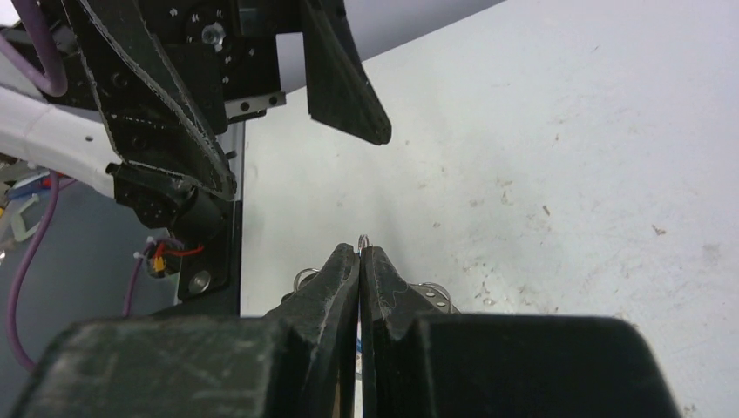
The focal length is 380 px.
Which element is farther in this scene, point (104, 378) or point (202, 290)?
point (202, 290)

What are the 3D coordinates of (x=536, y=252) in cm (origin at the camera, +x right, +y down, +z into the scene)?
(16.0, 4.1, 35.5)

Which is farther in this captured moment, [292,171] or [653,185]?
[292,171]

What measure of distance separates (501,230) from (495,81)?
23.5 cm

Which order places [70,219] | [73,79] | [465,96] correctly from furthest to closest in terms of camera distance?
[70,219] → [465,96] → [73,79]

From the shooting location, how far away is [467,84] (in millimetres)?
523

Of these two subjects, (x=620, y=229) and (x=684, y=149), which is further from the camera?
(x=684, y=149)

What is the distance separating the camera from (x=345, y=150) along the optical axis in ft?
1.730

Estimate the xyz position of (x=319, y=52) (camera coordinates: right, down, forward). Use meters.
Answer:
(-0.027, -0.089, 0.216)

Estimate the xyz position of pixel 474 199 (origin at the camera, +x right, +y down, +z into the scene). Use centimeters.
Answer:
(11.7, -0.9, 41.1)

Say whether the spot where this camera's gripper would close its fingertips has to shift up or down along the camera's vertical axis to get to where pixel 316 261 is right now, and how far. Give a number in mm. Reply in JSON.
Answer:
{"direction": "down", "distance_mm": 43}

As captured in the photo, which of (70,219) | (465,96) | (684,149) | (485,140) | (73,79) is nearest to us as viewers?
(73,79)

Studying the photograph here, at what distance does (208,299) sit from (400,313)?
429 mm

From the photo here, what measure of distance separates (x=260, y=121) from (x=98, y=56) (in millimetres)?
487

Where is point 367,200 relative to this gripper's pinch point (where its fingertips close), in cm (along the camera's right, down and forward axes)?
(0.4, -2.8, 31.1)

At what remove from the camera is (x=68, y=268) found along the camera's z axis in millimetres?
579

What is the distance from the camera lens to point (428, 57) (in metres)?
0.590

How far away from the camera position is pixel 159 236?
54.5cm

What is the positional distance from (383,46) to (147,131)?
567mm

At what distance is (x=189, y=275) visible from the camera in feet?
1.559

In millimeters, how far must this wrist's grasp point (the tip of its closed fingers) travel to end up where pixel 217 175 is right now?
66

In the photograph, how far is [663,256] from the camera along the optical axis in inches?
12.45

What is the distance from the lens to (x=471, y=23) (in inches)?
23.89

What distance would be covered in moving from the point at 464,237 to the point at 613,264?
0.435ft

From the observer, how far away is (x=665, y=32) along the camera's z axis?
0.460 m

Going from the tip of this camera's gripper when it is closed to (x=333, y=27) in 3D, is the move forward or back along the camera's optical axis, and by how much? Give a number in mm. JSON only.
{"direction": "forward", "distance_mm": 59}

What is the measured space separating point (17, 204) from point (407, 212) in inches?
31.52
